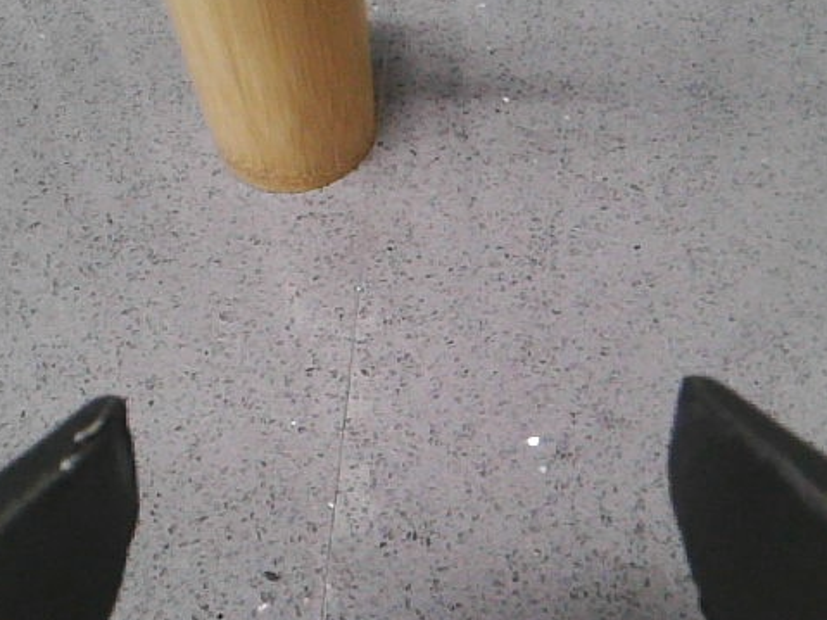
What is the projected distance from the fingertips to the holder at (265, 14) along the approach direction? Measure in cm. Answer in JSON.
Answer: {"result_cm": 21.9}
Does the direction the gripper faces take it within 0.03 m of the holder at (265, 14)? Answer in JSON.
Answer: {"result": false}
